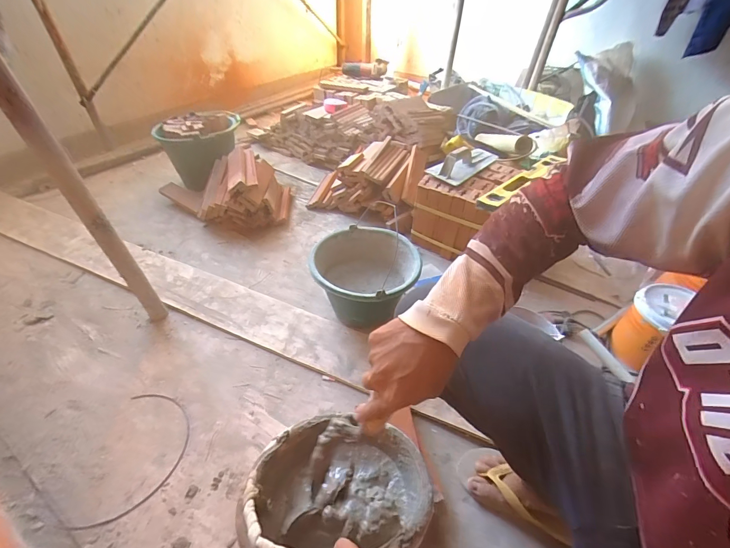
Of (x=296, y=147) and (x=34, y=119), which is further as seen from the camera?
(x=296, y=147)

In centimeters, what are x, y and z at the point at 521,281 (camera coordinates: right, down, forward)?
(16.4, 0.8, 37.0)

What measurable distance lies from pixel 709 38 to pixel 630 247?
1957 millimetres

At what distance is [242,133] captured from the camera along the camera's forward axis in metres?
1.85

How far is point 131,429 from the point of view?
28.24 inches

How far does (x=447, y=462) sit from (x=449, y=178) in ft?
2.43

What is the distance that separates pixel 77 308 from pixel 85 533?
58.7 centimetres

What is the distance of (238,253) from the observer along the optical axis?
1163 millimetres

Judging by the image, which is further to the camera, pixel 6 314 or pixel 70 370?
pixel 6 314

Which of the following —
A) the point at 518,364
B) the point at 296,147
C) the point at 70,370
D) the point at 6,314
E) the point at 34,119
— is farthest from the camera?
the point at 296,147

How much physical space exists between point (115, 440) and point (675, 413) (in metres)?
0.88

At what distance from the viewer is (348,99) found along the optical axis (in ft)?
5.29

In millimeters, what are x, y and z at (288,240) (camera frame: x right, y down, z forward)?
(-260, -114, 1200)

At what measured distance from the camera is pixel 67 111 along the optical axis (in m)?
1.45

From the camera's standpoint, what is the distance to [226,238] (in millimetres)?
1205

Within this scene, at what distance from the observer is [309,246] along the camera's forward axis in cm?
119.5

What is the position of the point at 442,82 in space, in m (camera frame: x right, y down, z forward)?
(0.401, -0.988, 1.822)

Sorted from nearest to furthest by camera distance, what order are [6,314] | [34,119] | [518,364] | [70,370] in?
[518,364] < [34,119] < [70,370] < [6,314]

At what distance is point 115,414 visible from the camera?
74.0 cm

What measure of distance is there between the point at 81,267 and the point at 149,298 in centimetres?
34.5

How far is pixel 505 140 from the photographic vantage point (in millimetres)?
1408

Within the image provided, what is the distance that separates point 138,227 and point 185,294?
0.45m

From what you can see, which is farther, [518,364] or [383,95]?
[383,95]
